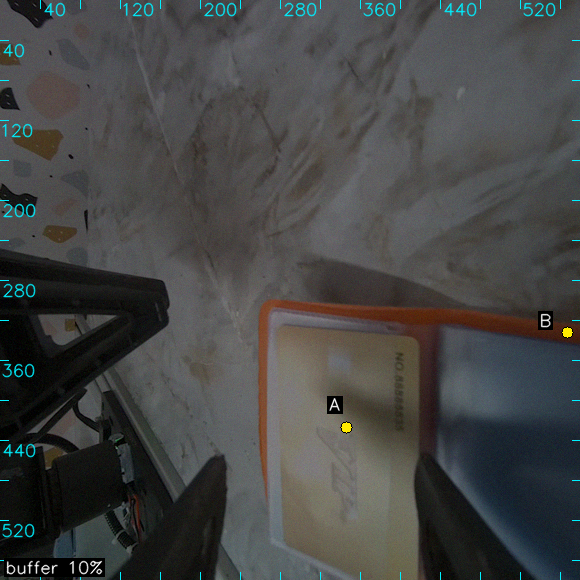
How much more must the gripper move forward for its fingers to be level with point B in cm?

0.8 cm ahead.

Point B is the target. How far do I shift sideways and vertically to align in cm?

6.5 cm to the right and 4.0 cm up.

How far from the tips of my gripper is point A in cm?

2.2 cm away.

